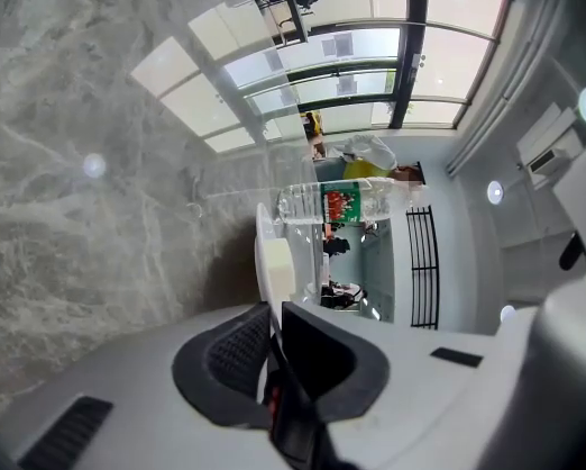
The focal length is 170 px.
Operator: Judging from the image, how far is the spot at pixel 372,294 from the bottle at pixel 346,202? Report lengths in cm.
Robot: 647.4
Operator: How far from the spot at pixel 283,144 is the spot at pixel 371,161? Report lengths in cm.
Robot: 135.6
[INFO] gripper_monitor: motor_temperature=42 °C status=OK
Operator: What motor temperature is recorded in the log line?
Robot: The recorded motor temperature is 42 °C.
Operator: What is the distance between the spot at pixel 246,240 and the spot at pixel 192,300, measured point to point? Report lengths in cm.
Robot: 8.5
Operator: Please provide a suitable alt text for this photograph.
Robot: A wide-angle view from a gripper shows its dark fingers near a plate and a clear bottle on a grey marbled surface.
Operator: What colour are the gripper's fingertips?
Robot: The gripper's fingertips are black.
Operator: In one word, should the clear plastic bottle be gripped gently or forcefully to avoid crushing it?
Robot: Gently
